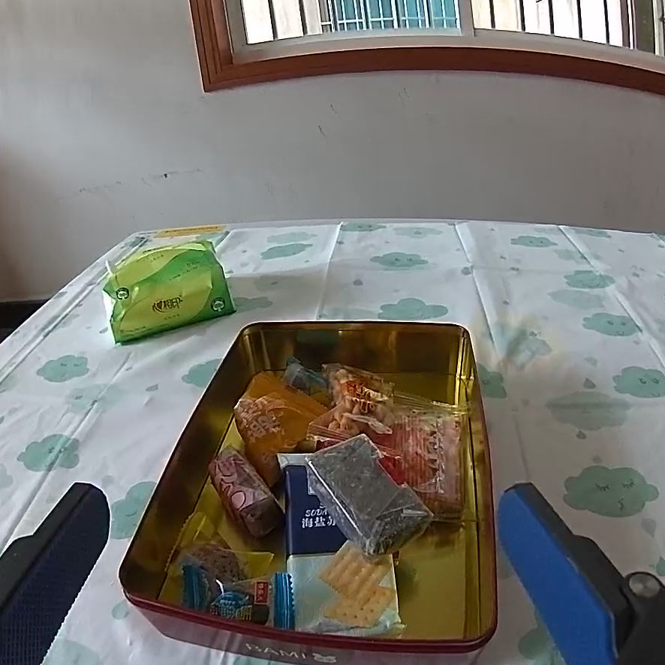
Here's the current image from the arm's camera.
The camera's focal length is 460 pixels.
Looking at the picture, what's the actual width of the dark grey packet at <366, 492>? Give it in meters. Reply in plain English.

Around 0.037 meters, I'd say.

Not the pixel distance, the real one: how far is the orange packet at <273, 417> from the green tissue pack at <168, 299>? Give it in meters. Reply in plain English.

Around 0.221 meters.

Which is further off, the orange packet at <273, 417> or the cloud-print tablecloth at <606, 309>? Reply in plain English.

The cloud-print tablecloth is more distant.

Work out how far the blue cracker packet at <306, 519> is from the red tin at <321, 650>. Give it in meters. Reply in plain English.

Just about 0.078 meters.

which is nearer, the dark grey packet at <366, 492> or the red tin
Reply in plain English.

The red tin, it seems.

